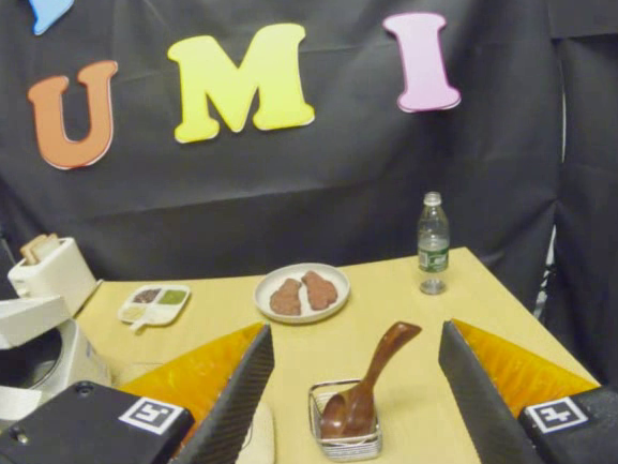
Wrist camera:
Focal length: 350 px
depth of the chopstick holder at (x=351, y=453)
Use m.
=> 0.326 m.
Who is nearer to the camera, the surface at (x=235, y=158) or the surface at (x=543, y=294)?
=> The surface at (x=235, y=158).
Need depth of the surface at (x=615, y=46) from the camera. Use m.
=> 0.481 m.
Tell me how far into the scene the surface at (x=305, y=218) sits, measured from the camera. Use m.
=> 0.907 m.
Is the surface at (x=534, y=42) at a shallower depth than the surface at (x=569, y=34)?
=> No.
